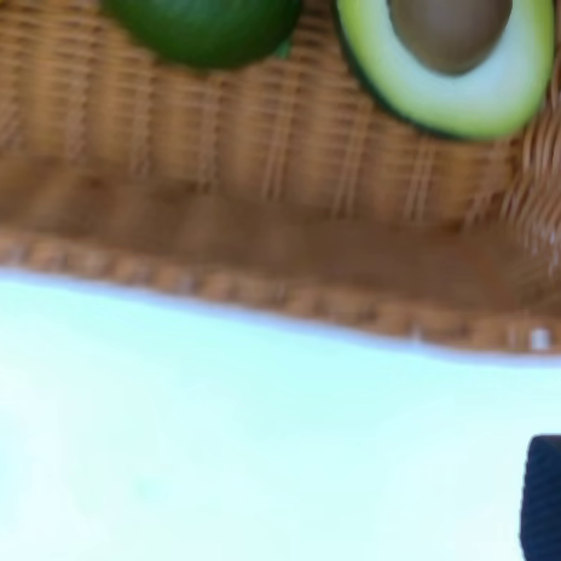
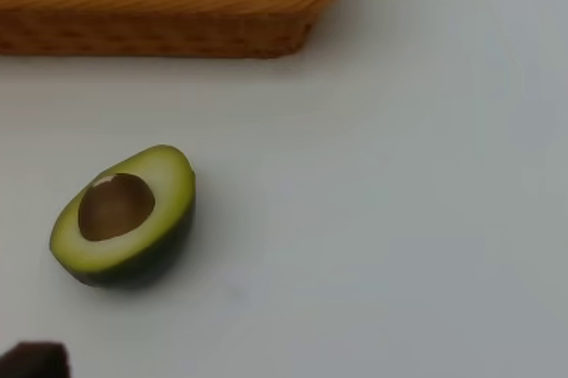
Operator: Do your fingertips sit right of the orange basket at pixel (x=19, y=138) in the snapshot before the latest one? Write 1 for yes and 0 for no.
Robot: 1
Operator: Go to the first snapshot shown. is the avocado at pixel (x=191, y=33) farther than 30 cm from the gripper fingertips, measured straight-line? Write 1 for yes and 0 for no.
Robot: 0
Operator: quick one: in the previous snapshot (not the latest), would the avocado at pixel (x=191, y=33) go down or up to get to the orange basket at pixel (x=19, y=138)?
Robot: Down
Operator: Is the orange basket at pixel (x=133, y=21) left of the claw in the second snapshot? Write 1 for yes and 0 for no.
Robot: 1
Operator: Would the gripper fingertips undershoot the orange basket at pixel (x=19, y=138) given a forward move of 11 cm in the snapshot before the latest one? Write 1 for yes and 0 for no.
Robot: 1
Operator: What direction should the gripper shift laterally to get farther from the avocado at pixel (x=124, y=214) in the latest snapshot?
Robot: Right
